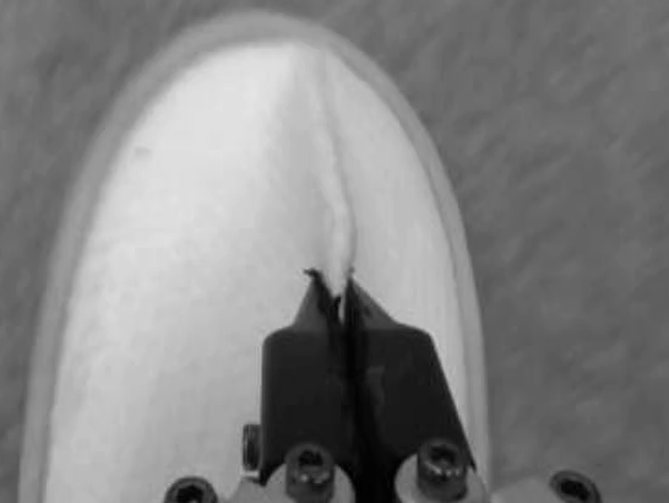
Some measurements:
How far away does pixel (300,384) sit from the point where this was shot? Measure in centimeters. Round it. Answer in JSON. {"estimate_cm": 11}
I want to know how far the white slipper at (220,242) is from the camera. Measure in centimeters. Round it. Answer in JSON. {"estimate_cm": 16}
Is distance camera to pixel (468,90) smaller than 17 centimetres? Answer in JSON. {"estimate": false}
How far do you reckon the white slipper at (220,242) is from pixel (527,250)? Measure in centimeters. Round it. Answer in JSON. {"estimate_cm": 10}
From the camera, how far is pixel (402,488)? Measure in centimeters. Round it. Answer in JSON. {"estimate_cm": 9}
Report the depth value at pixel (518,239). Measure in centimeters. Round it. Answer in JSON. {"estimate_cm": 20}
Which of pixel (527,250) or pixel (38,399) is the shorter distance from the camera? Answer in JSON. {"estimate": "pixel (38,399)"}
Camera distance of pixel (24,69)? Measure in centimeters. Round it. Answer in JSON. {"estimate_cm": 18}
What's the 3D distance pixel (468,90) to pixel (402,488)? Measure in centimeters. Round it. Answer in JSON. {"estimate_cm": 15}
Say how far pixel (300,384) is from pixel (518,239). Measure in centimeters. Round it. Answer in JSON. {"estimate_cm": 12}
